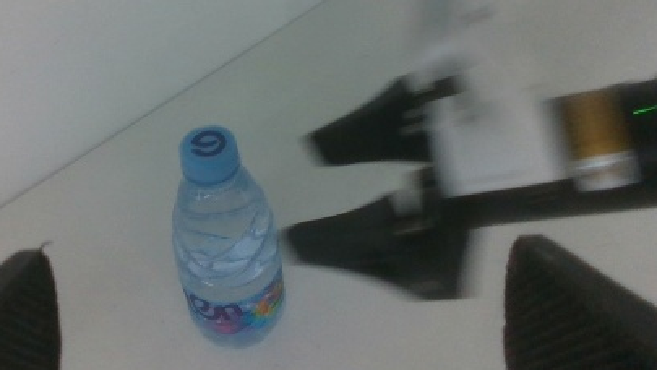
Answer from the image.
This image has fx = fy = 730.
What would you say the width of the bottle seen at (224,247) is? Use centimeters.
6.1 centimeters
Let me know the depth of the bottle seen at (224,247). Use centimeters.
40.9 centimeters
